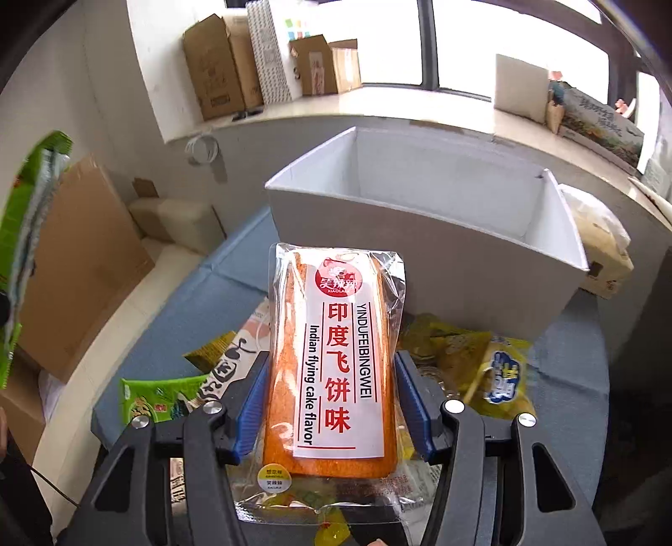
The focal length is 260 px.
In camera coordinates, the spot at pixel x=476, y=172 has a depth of 28.3 cm.
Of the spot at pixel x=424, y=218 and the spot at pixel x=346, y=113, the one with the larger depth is the spot at pixel x=346, y=113.
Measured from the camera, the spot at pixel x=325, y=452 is 8.2 cm away.
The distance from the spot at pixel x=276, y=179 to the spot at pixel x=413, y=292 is 17.0 cm.
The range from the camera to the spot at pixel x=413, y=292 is 22.8 cm.
